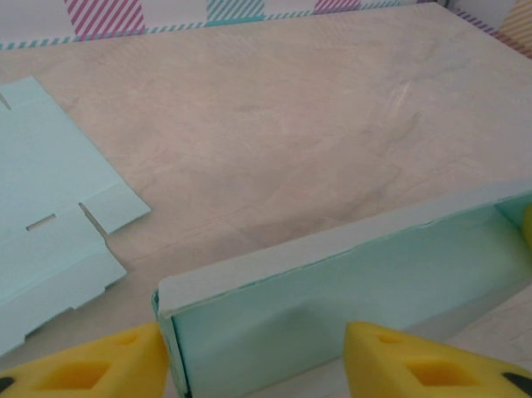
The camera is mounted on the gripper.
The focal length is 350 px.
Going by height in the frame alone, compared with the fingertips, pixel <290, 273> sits higher.
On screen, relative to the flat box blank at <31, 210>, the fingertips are lower.
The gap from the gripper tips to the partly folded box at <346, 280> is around 4 cm.
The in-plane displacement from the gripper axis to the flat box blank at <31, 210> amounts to 16 cm left and 4 cm down.
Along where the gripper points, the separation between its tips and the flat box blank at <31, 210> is 16 cm.
